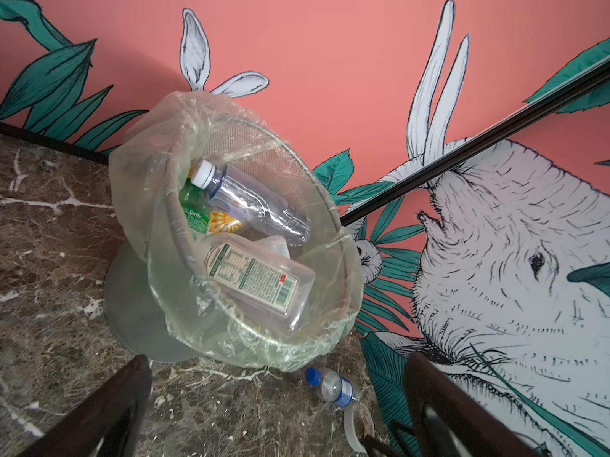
<question>So how far away from us is the surface at column 382, row 352 in this picture? [cm]</question>
<answer>around 85.8 centimetres</answer>
<question>Compute the norm of the vector from the surface at column 428, row 34 to the surface at column 231, row 425. [cm]</question>
<answer>around 71.4 centimetres</answer>
<question>The surface at column 231, row 425 is less than 80 centimetres from camera, true? (Y/N)</question>
<answer>Y</answer>
<question>Which is further into the scene, the surface at column 532, row 203 or the surface at column 27, row 304?</question>
<answer>the surface at column 532, row 203</answer>
<question>Distance, the surface at column 27, row 304 to the surface at column 532, row 203? [cm]</question>
<answer>around 100.0 centimetres</answer>
<question>Checking: how far is the surface at column 413, row 259 from my camera right now? [cm]</question>
<answer>around 84.6 centimetres</answer>
<question>Depth reading at the surface at column 428, row 34? [cm]</question>
<answer>around 47.0 centimetres</answer>
<question>What's the depth of the surface at column 140, row 198 in this frame? [cm]</question>
<answer>around 19.0 centimetres</answer>
